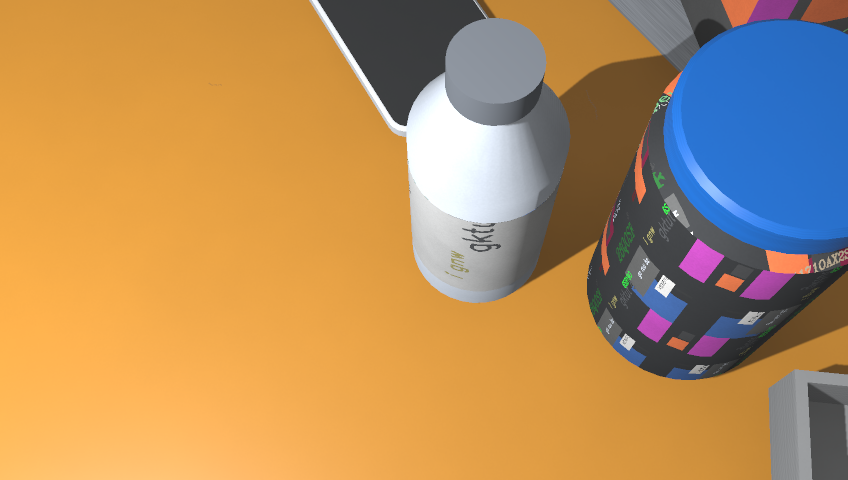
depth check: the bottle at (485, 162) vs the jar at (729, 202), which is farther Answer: the bottle
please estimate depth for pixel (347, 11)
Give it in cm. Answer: 44.9 cm
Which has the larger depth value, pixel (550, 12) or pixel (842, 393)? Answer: pixel (550, 12)
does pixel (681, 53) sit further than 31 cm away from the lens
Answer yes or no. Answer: yes
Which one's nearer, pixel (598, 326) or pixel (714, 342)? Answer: pixel (714, 342)
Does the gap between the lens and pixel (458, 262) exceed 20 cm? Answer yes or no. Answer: yes
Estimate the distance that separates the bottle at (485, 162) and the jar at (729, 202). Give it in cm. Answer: 7.8 cm
